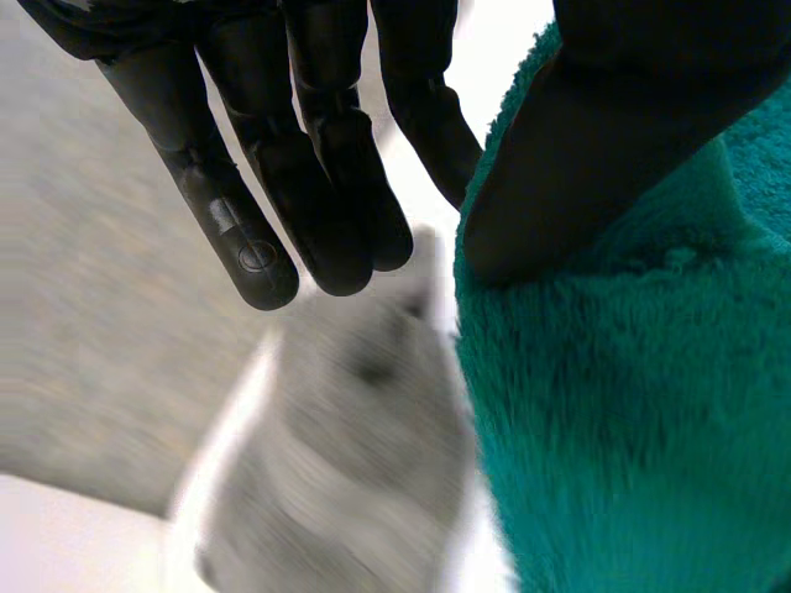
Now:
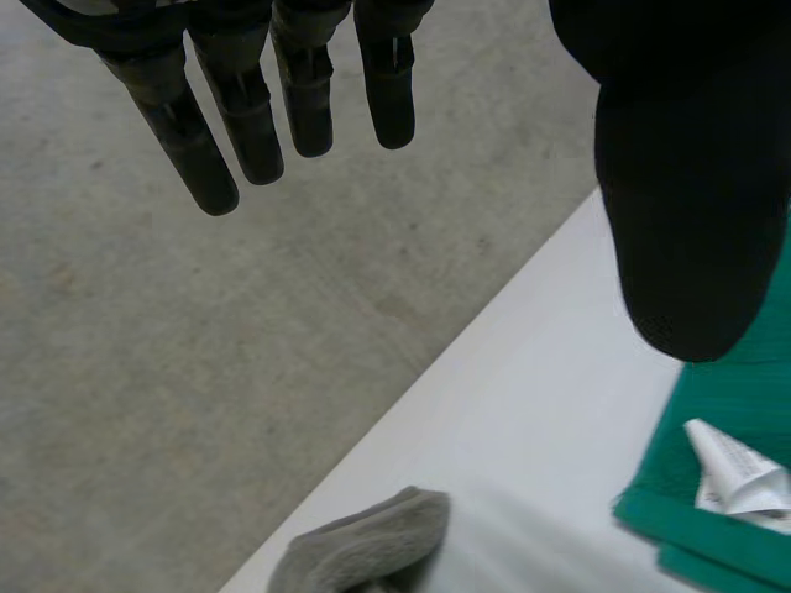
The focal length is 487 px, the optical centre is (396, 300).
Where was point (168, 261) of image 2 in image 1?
[49, 63]
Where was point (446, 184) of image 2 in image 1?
out of view
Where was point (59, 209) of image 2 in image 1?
out of view
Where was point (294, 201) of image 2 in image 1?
out of view
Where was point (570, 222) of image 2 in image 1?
out of view
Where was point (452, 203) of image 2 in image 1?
out of view
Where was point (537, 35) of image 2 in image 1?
out of view
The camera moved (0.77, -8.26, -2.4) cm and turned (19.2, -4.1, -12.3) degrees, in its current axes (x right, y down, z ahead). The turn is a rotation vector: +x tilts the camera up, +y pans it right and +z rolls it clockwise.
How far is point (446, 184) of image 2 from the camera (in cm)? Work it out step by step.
Same point in image 1: out of view, so can't triangulate
Depth ≈ 75.2 cm
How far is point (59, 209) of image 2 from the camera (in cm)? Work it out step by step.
Same point in image 1: out of view, so can't triangulate
Depth ≈ 57.4 cm
